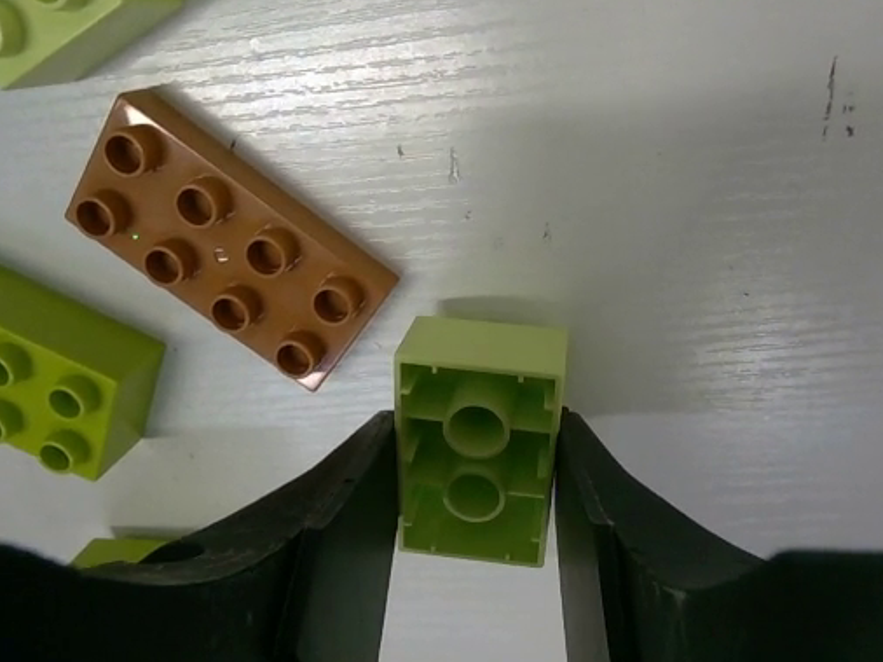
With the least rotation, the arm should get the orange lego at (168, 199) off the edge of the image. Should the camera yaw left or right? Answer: right
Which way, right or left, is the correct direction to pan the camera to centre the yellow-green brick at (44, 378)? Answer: left
